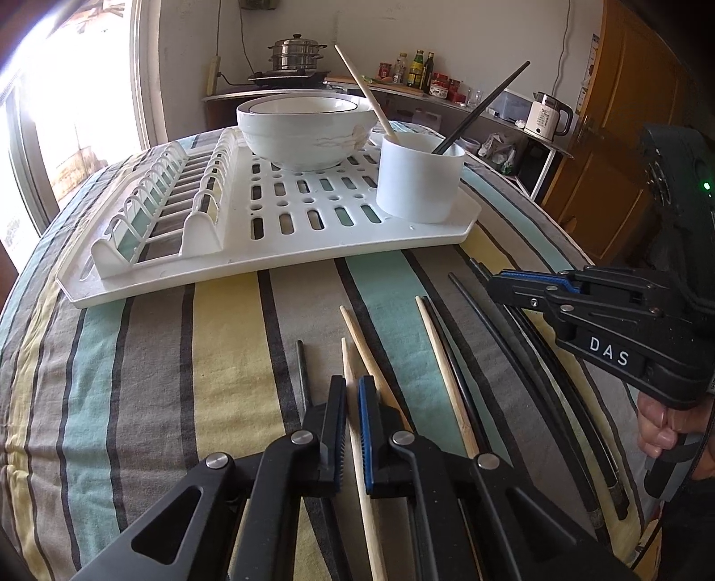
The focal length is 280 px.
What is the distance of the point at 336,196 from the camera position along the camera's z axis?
23.4 centimetres

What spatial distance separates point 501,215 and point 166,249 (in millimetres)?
337

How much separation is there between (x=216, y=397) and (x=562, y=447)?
0.200 metres

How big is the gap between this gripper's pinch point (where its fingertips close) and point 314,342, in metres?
0.033

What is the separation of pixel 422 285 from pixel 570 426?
0.144 metres

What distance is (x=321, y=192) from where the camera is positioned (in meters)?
0.236

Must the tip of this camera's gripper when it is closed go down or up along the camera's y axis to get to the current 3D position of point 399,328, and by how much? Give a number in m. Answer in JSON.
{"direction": "up", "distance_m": 0.026}

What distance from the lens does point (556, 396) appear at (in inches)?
5.44

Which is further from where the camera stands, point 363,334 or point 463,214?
point 463,214

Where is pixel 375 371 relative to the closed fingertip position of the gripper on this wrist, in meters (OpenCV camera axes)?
(0.011, -0.006, 0.005)

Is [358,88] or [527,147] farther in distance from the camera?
[527,147]

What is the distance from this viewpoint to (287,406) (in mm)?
123

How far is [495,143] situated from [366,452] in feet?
5.358

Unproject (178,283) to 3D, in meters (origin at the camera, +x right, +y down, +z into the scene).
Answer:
(-0.111, -0.019, 0.147)

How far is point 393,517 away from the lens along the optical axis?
0.310ft

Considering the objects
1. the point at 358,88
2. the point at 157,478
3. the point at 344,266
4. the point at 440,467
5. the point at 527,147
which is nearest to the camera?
the point at 440,467

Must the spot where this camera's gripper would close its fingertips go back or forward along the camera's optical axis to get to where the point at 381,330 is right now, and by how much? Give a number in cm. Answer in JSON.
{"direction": "forward", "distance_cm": 2.6}

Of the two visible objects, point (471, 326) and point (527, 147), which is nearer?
point (471, 326)

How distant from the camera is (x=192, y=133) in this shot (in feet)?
3.297

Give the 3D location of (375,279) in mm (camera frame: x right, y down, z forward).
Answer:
(14, -22, 180)

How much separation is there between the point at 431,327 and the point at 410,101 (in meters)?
1.557

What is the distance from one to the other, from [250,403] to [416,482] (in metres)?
0.089

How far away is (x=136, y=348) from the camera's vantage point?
127 millimetres

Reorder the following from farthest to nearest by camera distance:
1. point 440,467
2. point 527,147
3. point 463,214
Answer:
point 527,147, point 463,214, point 440,467

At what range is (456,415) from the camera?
0.127 meters

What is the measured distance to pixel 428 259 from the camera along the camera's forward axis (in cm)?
20.0

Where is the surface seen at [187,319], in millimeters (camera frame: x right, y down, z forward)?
(-101, 4, 145)
